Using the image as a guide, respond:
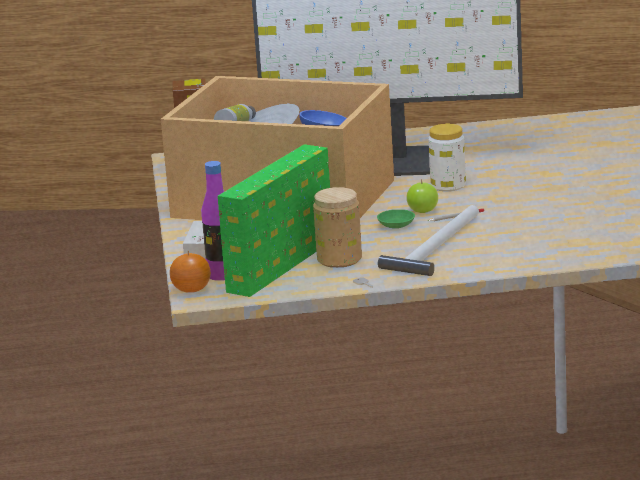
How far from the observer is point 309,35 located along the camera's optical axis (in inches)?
173.57

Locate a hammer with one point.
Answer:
[427, 247]

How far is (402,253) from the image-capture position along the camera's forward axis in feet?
13.179

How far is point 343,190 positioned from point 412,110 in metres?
2.848

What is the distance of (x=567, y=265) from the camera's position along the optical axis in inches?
153.82

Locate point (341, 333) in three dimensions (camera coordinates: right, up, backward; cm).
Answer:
(6.3, -27.5, -596.1)

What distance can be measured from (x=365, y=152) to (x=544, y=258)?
0.484 meters

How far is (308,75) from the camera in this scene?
444.3cm

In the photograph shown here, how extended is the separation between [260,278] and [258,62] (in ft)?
2.371

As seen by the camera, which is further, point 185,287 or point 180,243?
point 180,243

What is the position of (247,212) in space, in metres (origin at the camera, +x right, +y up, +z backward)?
(-0.136, 0.052, -3.810)

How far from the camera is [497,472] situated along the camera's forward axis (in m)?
5.114

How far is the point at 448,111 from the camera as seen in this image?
6.773 meters

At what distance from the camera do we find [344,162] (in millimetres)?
4093

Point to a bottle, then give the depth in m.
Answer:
(236, 113), 4.256 m

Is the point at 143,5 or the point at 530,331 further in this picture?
the point at 143,5

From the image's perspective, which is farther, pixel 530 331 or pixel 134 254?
pixel 134 254

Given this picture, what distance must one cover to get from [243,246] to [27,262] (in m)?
2.931

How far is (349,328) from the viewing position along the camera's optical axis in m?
5.990
